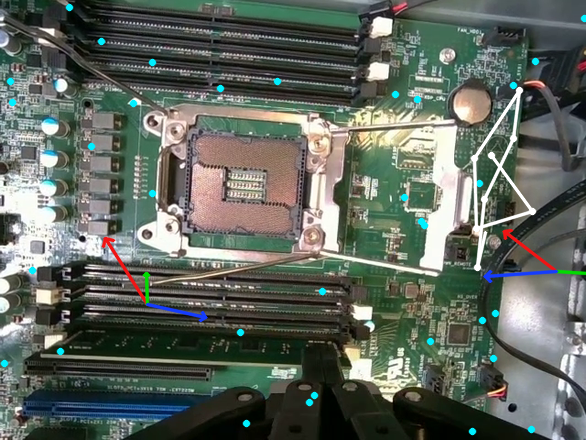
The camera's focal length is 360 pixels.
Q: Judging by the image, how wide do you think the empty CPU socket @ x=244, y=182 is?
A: 2.3 inches
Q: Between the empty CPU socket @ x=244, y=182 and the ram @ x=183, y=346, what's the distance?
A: 3.3 inches
